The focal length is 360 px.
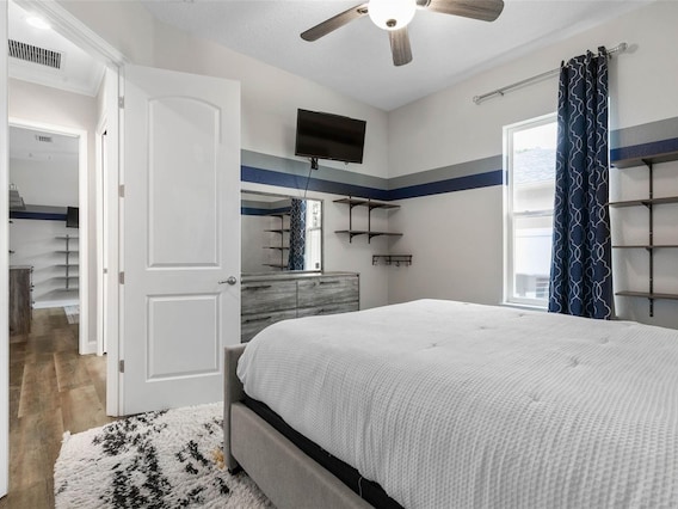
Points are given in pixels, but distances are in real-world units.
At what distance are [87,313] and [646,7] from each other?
5852mm

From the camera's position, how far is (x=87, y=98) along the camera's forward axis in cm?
419

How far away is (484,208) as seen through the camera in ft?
12.2

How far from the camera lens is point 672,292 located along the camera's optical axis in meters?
2.55

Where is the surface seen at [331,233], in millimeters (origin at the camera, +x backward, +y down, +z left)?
(-4208, -241, 85)

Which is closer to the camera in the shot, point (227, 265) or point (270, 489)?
point (270, 489)

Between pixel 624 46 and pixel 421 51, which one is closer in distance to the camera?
pixel 624 46

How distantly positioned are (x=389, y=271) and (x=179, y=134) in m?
2.98

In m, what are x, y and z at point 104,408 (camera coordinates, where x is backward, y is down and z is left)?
(-2.71, 1.12, 1.70)

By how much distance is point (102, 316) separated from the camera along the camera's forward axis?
4.15 meters

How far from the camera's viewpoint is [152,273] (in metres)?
2.65

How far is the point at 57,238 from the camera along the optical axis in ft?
25.9

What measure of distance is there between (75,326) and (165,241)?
4.01 meters

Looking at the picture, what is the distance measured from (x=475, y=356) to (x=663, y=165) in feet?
8.44

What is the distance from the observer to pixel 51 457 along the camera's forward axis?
207 cm

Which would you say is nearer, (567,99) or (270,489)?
(270,489)

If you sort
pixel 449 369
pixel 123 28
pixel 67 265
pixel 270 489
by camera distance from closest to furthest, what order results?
pixel 449 369, pixel 270 489, pixel 123 28, pixel 67 265

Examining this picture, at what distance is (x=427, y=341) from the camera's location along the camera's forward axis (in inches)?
56.1

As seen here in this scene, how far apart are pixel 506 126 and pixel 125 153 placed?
3312 millimetres

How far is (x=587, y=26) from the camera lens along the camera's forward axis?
2929mm

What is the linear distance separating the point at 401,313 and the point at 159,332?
1.78m

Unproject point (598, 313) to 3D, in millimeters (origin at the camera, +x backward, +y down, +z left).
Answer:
(-2733, 454, -1997)

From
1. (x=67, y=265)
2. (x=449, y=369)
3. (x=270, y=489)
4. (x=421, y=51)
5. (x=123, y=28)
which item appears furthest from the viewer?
(x=67, y=265)
